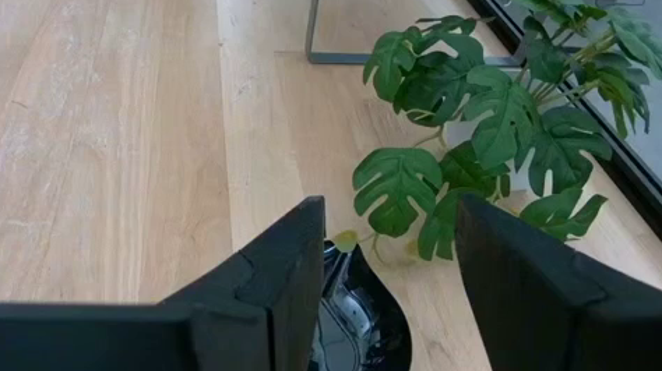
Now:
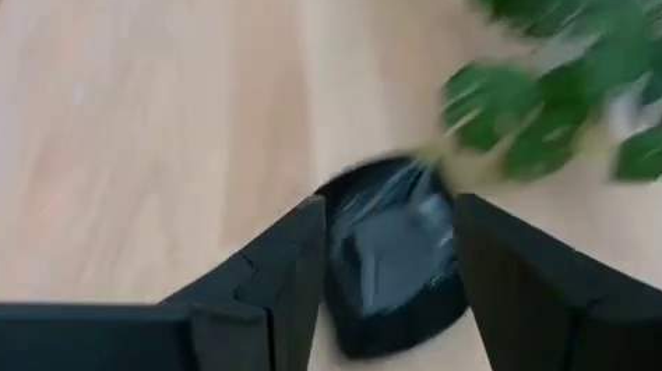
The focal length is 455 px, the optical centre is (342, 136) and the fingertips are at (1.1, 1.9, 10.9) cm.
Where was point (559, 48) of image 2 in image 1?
[459, 128]
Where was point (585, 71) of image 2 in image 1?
[485, 147]
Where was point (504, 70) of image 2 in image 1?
[413, 151]
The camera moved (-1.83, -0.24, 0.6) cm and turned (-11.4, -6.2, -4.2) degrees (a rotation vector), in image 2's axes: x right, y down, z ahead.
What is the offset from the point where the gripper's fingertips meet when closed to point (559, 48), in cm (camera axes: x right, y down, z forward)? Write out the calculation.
Same point in image 1: (459, 128)
Lens distortion: small
Corrected for the turn = (459, 128) rotated by (11.4, 6.2, 4.2) degrees = (520, 45)
Shift in x = 520 − 559 = -39 px
Pixels from centre = 520 − 342 = 178 px
Depth = (focal length × move right − pixels from centre × move ahead) ÷ shift = (455 × (-1.83) − 178 × 0.6) ÷ (-39) = (-832.65 − 106.8) ÷ (-39) = -939.45 ÷ (-39) = 24.1 cm
Right of the camera = (x − centre x) × depth ÷ focal length = (559 − 342) × 24.1 ÷ 455 = 11.5 cm
Down from the camera = (y − centre y) × depth ÷ focal length = (48 − 136) × 24.1 ÷ 455 = -4.7 cm
Offset = (right, down, depth) − fingertips = (11.5, -4.7, 24.1) − (1.1, 1.9, 10.9) = (10.4, -6.6, 13.2) cm
Between the fingers? no
